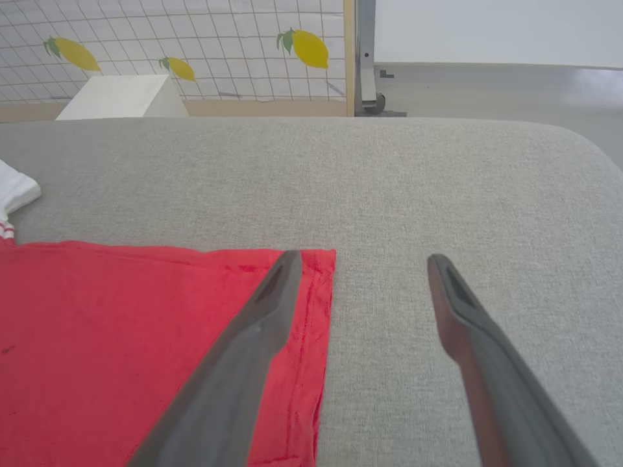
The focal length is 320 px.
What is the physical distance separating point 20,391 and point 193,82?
846 millimetres

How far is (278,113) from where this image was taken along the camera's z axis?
3.090ft

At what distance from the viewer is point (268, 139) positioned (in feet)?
1.201

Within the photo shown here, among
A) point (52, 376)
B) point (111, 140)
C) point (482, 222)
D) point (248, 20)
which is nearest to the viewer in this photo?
point (52, 376)

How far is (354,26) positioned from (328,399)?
30.70 inches

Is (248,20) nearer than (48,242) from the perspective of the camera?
No

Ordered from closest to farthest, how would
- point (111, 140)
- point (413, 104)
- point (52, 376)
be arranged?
1. point (52, 376)
2. point (111, 140)
3. point (413, 104)

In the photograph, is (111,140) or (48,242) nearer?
(48,242)

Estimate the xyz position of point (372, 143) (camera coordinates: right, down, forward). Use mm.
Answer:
(68, -100, 348)

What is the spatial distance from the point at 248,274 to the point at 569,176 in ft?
1.077

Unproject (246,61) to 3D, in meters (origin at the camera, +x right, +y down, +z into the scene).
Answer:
(-0.158, -0.433, 0.824)

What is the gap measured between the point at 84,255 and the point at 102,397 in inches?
4.71

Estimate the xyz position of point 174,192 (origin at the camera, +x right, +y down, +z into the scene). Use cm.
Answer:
(-12.8, -3.9, 32.1)

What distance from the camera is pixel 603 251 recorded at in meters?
0.245

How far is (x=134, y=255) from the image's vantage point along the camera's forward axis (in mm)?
279

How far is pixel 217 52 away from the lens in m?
0.815

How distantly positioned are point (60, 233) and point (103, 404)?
16.4 cm

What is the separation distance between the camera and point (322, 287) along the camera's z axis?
0.793 ft

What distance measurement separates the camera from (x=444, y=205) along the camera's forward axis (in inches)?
11.16

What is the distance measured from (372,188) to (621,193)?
0.828 feet

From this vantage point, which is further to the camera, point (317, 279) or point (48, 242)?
point (48, 242)

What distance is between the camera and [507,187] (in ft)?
0.954

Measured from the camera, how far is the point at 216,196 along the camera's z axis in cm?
31.3
